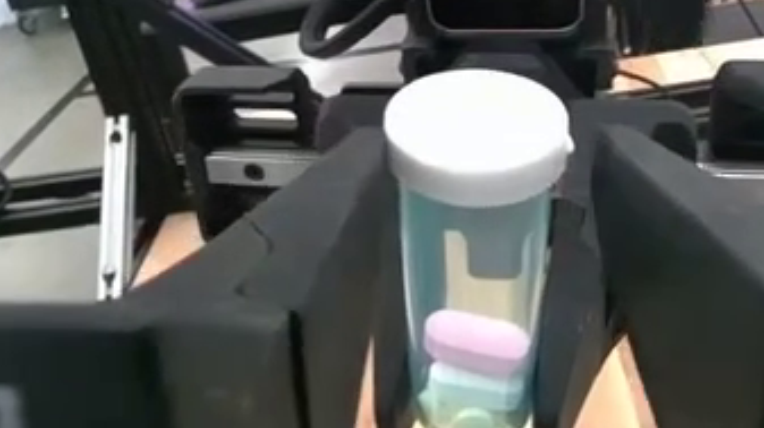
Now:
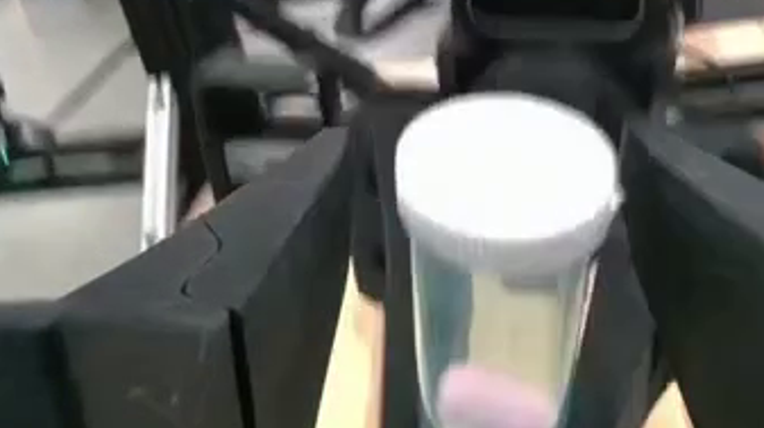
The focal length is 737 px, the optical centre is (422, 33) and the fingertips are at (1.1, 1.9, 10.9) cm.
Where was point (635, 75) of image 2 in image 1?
[579, 70]
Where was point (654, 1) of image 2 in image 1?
[592, 0]
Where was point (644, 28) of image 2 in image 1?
[585, 25]
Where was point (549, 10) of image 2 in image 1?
[500, 23]
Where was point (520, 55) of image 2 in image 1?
[476, 50]
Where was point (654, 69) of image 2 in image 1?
[595, 66]
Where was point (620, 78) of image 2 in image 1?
[565, 70]
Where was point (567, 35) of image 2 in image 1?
[518, 34]
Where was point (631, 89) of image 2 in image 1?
[576, 81]
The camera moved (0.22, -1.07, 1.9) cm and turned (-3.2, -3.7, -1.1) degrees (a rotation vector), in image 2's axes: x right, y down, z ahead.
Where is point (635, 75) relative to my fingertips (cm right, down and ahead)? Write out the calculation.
Match in image 1: (579, 70)
Lens distortion: small
With the camera's turn undone = (579, 70) rotated by (3.2, 3.7, 1.1) degrees = (629, 33)
Disparity in y = 33 - 75 = -42 px
Pixels from centre = 33 - 33 = 0 px
Depth = (focal length * move down - pixels from centre * move ahead) / disparity = (737 * (-1.07) - 0 * 1.9) / (-42) = (-788.59 - 0) / (-42) = -788.59 / (-42) = 18.8 cm
Right of the camera = (x - centre x) * depth / focal length = (635 - 422) * 18.8 / 737 = 5.4 cm
Down from the camera = (y - centre y) * depth / focal length = (75 - 33) * 18.8 / 737 = 1.1 cm
From the fingertips = (right, down, depth) - fingertips = (5.4, 1.1, 18.8) - (1.1, 1.9, 10.9) = (4.3, -0.8, 7.9) cm
Between the fingers? no
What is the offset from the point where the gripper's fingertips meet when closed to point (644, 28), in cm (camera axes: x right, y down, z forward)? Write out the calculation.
Match in image 1: (585, 25)
Lens distortion: small
With the camera's turn undone = (585, 25) rotated by (3.2, 3.7, 1.1) degrees = (637, -13)
Disparity in y = -13 - 28 = -41 px
Pixels from centre = -13 - 33 = -46 px
Depth = (focal length * move down - pixels from centre * move ahead) / disparity = (737 * (-1.07) - (-46) * 1.9) / (-41) = (-788.59 - (-87.4)) / (-41) = -701.19 / (-41) = 17.1 cm
Right of the camera = (x - centre x) * depth / focal length = (644 - 422) * 17.1 / 737 = 5.2 cm
Down from the camera = (y - centre y) * depth / focal length = (28 - 33) * 17.1 / 737 = -0.1 cm
From the fingertips = (right, down, depth) - fingertips = (5.2, -0.1, 17.1) - (1.1, 1.9, 10.9) = (4.1, -2.0, 6.2) cm
Between the fingers? no
